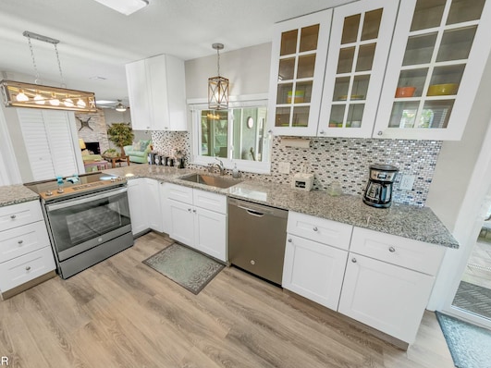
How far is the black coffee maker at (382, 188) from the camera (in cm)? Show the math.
Opposite edges: (385, 164), (375, 207)
True size ≈ 36.4 cm
Apparent size = sqrt((385 - 375)^2 + (207 - 164)^2) = 44 px
Focal length ≈ 200 px
Distance from the camera = focal length * true size / apparent size = 200 * 36.4 / 44 = 165.5 cm
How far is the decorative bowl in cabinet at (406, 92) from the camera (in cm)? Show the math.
Opposite edges: (395, 92), (415, 91)
True size ≈ 14.0 cm
Apparent size = sqrt((415 - 395)^2 + (92 - 91)^2) = 20 px
Distance from the camera = focal length * true size / apparent size = 200 * 14.0 / 20 = 140.0 cm
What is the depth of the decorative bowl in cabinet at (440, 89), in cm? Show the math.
Opposite edges: (427, 90), (458, 88)
True size ≈ 19.8 cm
Apparent size = sqrt((458 - 427)^2 + (90 - 88)^2) = 31 px
Distance from the camera = focal length * true size / apparent size = 200 * 19.8 / 31 = 127.7 cm
